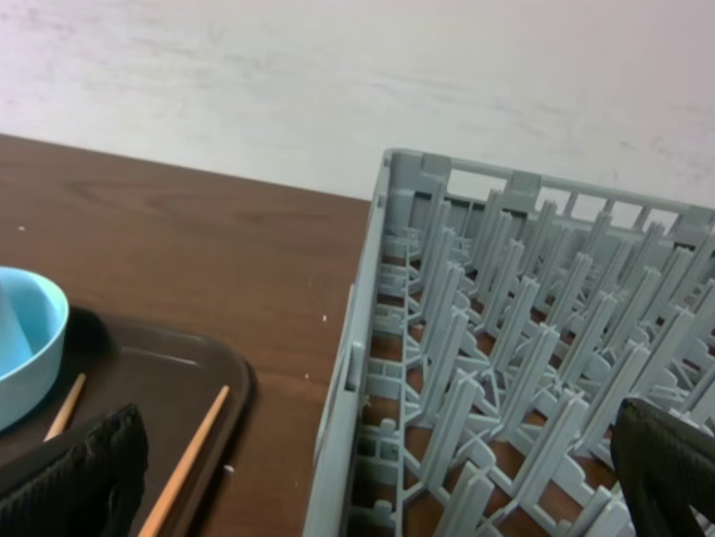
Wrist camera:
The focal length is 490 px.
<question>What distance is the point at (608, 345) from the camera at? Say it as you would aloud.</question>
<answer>forty centimetres</answer>
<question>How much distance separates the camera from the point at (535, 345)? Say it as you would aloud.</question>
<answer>twenty-eight centimetres</answer>
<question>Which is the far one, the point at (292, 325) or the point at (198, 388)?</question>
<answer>the point at (292, 325)</answer>
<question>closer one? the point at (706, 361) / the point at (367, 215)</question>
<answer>the point at (706, 361)</answer>
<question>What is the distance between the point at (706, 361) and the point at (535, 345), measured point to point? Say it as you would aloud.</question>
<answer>twenty-three centimetres</answer>
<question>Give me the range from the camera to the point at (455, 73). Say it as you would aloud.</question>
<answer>fifty-four centimetres</answer>
